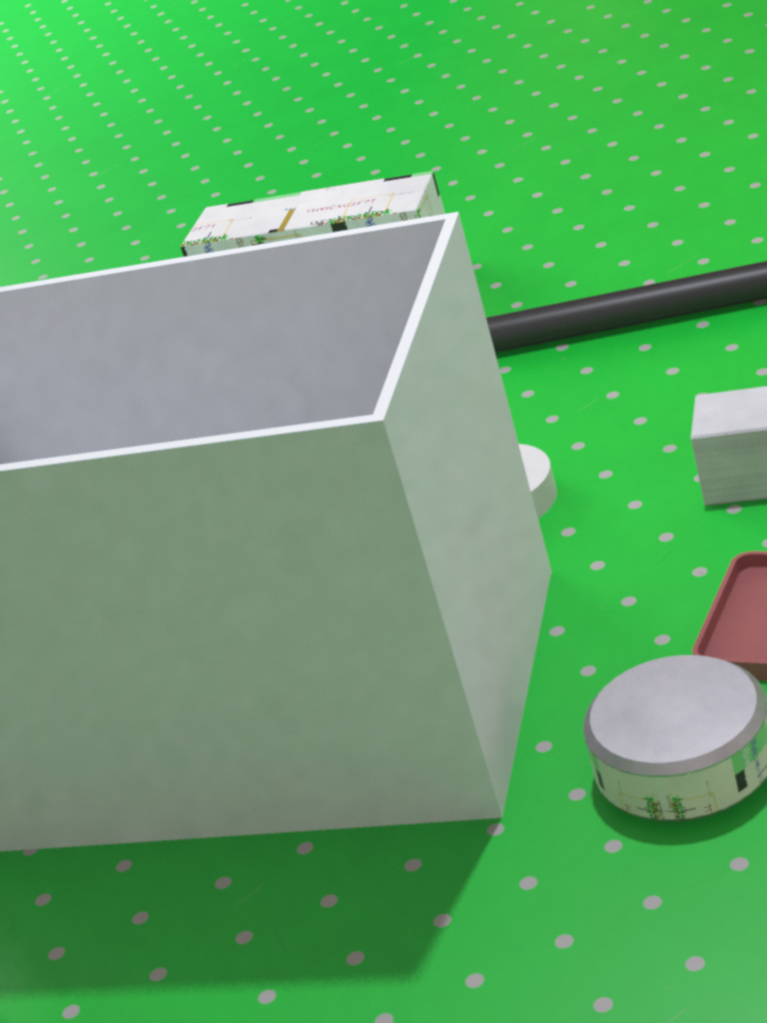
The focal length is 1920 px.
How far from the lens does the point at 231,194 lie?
168.8cm

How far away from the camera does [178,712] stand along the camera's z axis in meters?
0.904

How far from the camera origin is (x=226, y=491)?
827 mm

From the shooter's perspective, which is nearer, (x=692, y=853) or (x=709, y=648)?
(x=692, y=853)

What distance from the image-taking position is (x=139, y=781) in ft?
3.065

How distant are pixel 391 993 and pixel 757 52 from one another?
106.5 centimetres

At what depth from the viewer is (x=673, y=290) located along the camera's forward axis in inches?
49.65

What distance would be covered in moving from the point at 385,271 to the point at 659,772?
0.962 ft

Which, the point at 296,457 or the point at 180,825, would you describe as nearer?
the point at 296,457

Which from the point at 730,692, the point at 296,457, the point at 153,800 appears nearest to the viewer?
the point at 296,457

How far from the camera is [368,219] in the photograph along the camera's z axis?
137.1cm

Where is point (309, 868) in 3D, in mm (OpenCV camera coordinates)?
(-35, 169, 907)

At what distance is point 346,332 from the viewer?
99.8 cm

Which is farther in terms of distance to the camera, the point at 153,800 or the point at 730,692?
the point at 153,800

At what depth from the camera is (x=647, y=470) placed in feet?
3.697

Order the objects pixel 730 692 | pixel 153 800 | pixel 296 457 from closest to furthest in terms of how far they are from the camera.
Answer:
pixel 296 457 → pixel 730 692 → pixel 153 800

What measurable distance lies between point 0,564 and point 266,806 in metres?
0.175

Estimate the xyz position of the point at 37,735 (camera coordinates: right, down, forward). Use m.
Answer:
(-0.167, 0.109, 0.930)

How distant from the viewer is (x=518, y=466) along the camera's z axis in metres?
1.017

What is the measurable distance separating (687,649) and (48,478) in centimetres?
33.9

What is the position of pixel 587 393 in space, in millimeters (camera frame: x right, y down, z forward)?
(130, -75, 1223)

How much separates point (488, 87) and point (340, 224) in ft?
1.409

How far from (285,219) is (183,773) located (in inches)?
23.22
